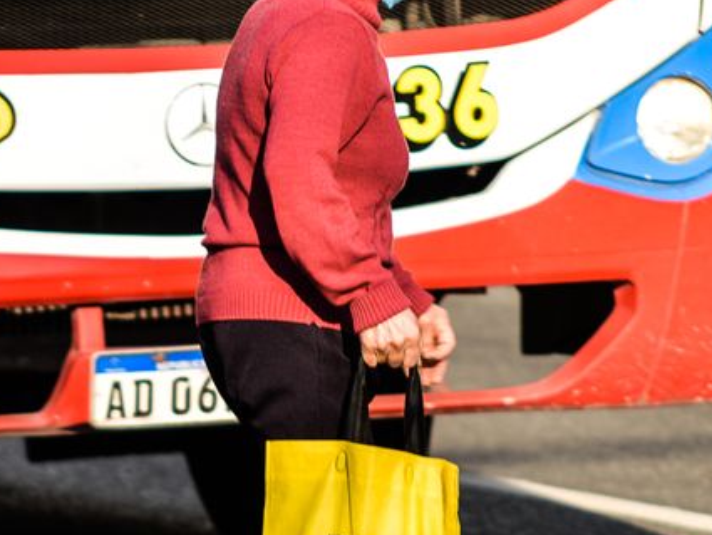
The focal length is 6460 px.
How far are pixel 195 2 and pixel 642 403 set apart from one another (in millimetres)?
1332

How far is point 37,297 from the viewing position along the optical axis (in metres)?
12.5

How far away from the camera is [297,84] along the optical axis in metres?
9.22

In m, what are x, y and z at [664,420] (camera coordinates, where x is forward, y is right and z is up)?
(20.14, 0.96, -0.47)

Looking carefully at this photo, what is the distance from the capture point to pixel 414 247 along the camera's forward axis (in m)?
12.8

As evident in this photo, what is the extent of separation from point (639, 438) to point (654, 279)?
6.16 meters

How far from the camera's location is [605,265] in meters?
13.1

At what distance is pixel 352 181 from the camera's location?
9485 mm

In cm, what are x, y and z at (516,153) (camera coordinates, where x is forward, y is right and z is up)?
(1290, 32, 23)

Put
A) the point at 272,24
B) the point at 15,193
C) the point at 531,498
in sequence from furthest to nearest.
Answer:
the point at 531,498 > the point at 15,193 > the point at 272,24

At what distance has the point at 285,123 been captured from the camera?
919 cm

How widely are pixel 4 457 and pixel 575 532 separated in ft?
11.9

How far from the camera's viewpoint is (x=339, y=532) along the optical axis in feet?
29.1

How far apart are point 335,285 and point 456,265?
3660mm

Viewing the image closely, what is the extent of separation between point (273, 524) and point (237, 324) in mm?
610

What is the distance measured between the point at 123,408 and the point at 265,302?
3142mm

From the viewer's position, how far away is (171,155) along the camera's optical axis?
41.1ft

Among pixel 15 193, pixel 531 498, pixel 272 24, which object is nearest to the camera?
pixel 272 24

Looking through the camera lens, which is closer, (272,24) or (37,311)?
(272,24)

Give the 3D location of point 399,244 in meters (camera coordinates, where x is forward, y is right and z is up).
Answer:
(12.79, 0.09, 0.05)

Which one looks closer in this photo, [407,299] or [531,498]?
[407,299]

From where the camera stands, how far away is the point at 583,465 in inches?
724

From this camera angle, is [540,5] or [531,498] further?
[531,498]
